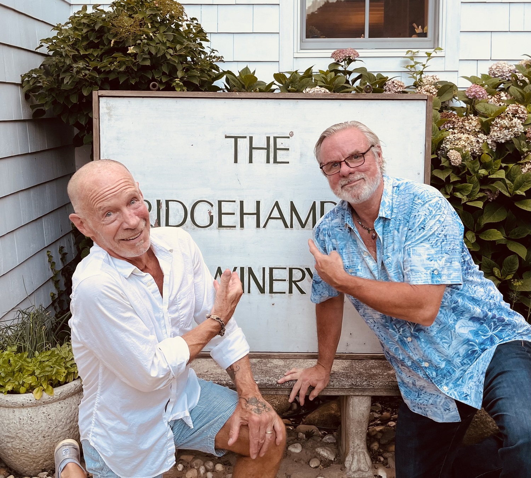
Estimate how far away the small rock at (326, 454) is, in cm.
271.5
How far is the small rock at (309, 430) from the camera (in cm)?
295.9
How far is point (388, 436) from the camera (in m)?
2.869
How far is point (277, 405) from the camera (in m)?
3.092
